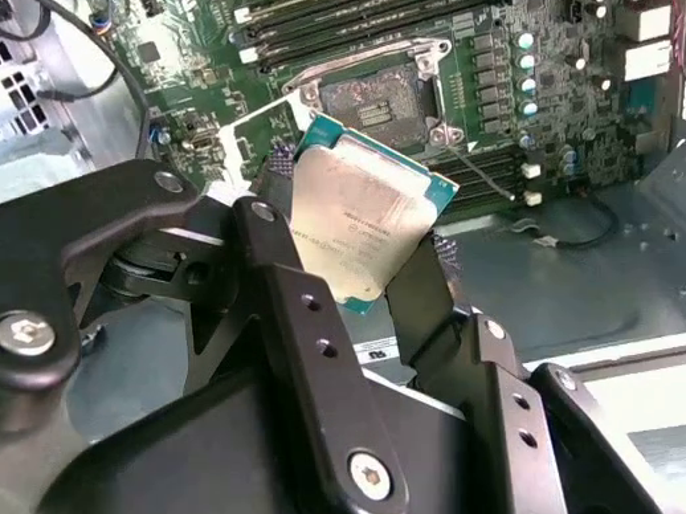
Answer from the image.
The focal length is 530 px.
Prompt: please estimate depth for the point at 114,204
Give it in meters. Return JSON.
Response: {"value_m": 0.089}

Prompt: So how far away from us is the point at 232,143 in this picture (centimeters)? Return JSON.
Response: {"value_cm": 29.2}

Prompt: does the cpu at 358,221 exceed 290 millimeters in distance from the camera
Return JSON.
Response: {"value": false}

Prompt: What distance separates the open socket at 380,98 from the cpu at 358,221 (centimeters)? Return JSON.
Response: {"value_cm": 20.4}

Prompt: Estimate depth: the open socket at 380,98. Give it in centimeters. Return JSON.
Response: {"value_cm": 32.3}

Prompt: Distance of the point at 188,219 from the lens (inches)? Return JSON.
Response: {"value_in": 4.1}

